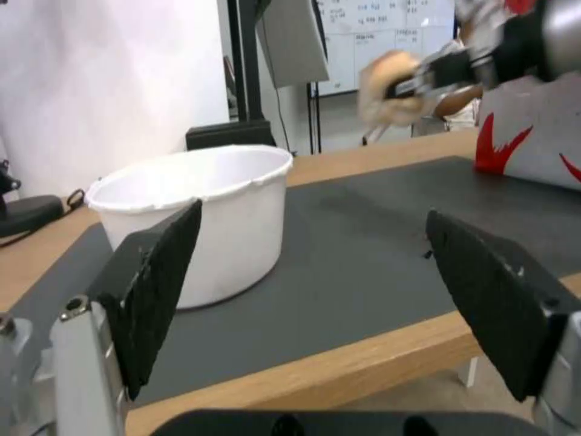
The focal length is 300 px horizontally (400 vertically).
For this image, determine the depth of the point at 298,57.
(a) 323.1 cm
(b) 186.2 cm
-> (b)
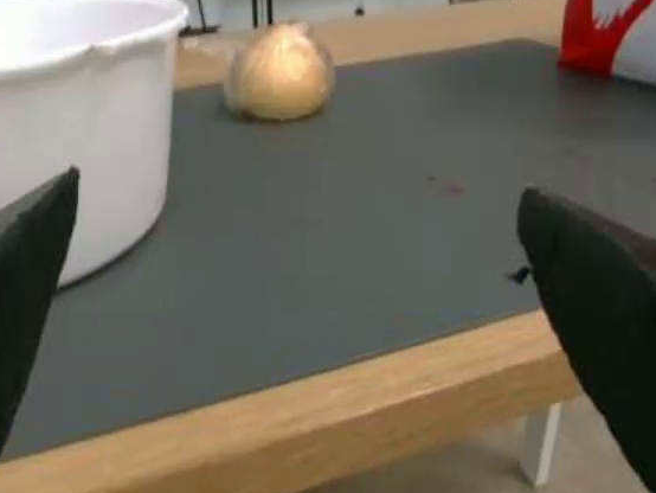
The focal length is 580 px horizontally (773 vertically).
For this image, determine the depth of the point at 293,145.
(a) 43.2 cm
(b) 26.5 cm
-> (a)
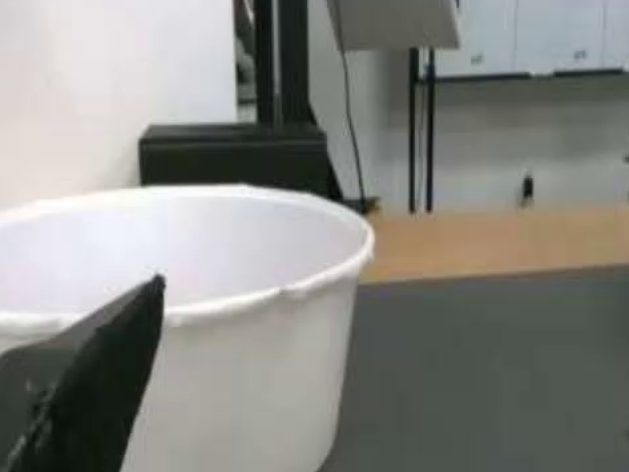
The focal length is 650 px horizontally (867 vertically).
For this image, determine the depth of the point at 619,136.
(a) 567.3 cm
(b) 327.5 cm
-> (b)
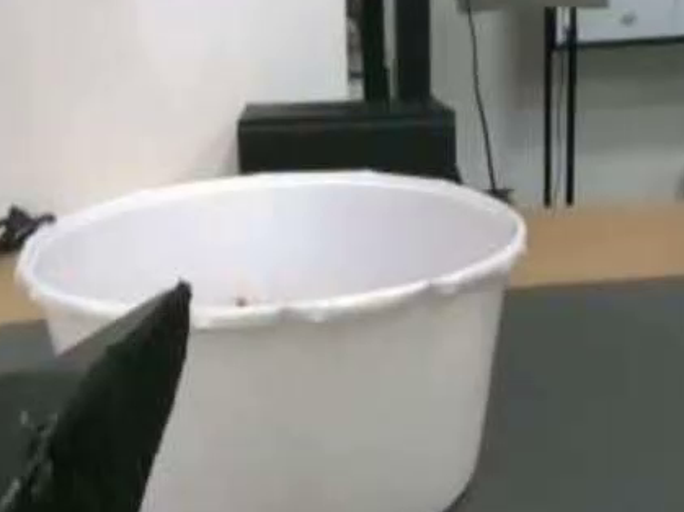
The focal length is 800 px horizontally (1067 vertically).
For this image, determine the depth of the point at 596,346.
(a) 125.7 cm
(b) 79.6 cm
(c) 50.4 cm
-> (c)
